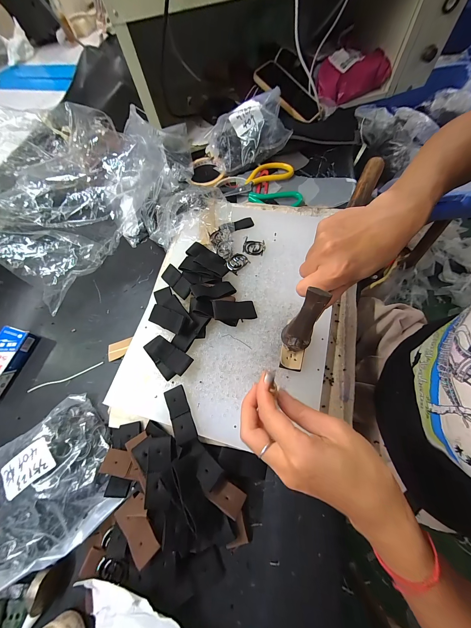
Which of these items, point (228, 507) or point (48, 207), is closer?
point (228, 507)

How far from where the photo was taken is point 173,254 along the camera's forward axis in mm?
389

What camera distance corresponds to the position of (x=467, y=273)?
1.08m

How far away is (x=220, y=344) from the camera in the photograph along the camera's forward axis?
1.034 ft

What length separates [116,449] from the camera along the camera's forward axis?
282 millimetres

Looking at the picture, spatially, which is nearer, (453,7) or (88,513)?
(88,513)

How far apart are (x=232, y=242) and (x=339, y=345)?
0.727 ft

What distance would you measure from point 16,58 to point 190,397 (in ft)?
3.56

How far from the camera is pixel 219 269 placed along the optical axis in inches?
13.08

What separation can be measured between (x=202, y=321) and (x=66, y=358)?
0.800 feet

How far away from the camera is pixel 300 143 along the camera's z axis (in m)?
0.50

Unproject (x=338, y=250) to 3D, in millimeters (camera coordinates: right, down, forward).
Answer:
(93, -57, 213)

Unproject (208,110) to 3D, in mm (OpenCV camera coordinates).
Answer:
(-65, -486, 562)

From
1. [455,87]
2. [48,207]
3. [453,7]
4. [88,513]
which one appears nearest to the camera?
[88,513]

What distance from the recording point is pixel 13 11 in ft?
2.17

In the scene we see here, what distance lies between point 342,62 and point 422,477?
32.02 inches

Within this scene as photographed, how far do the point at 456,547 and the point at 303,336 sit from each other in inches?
14.78

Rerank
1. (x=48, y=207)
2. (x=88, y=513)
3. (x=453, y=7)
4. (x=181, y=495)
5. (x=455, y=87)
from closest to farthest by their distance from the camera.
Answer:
(x=181, y=495)
(x=88, y=513)
(x=48, y=207)
(x=453, y=7)
(x=455, y=87)

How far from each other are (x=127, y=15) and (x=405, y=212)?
0.51m

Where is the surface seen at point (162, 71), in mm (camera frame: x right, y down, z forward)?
(-192, -641, 624)

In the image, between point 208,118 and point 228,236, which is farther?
point 208,118

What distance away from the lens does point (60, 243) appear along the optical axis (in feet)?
1.23

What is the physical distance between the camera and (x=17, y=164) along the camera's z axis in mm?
448
